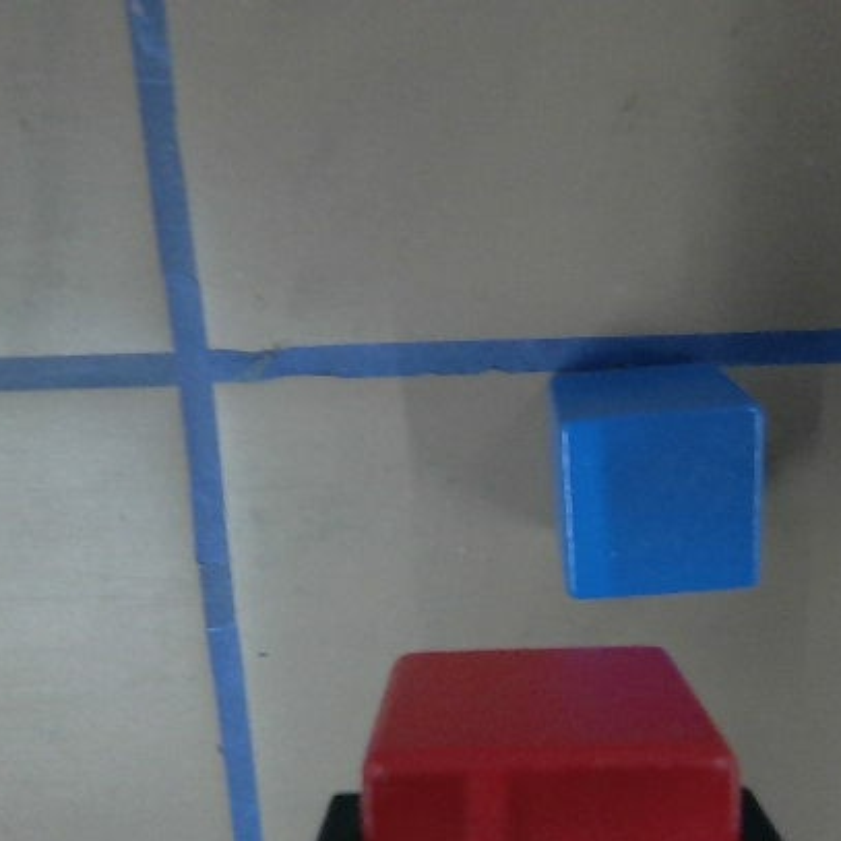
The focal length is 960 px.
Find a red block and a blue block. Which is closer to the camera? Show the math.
Red block: at (552, 796), depth ≈ 13.1 cm
Blue block: at (658, 445), depth ≈ 23.4 cm
Comparison: 13.1 < 23.4
Answer: red block
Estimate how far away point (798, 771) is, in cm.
32.2
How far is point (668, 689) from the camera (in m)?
0.154
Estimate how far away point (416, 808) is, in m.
0.131
